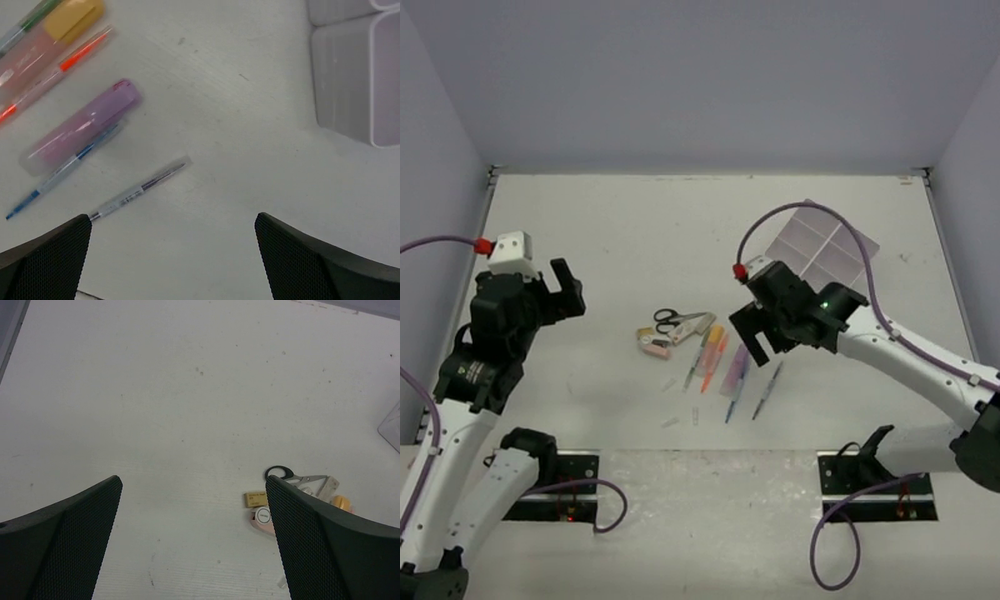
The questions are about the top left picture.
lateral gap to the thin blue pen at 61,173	0.101 meters left.
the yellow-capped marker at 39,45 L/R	Left.
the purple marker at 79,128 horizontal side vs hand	Left.
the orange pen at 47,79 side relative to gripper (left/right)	Left.
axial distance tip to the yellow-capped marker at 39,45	0.130 meters.
